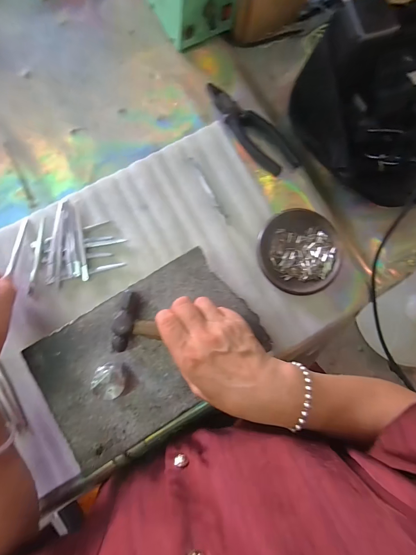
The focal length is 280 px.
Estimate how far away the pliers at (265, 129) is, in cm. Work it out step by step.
Edges: (207, 84), (282, 167)
Actual span parallel to the image plane ≈ 15.6 cm
Apparent span = √((282 - 207)² + (167 - 84)²) = 112 px
Distance from the camera = focal length × actual span / apparent span = 280 × 15.6 / 112 = 39.0 cm
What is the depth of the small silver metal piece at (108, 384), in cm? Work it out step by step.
Edges: (108, 362), (108, 400)
Actual span parallel to the image plane ≈ 3.9 cm
Apparent span = 400 - 362 = 38 px
Distance from the camera = focal length × actual span / apparent span = 280 × 3.9 / 38 = 28.7 cm
